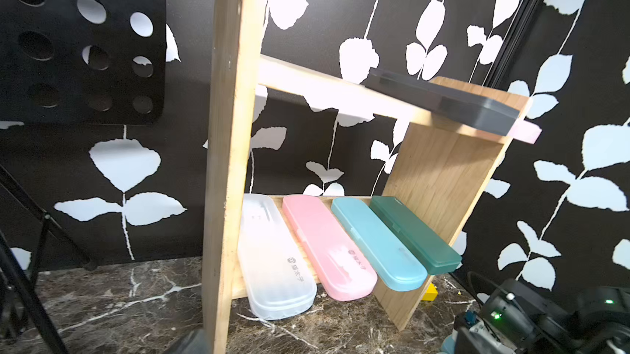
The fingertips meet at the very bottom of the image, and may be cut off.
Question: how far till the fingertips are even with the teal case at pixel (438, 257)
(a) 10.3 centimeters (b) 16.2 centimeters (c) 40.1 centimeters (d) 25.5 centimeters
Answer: d

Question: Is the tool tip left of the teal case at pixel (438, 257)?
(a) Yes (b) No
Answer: a

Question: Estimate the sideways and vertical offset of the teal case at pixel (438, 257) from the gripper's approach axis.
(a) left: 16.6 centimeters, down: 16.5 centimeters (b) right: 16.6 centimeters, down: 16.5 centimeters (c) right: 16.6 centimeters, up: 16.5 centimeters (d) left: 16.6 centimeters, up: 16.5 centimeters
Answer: b

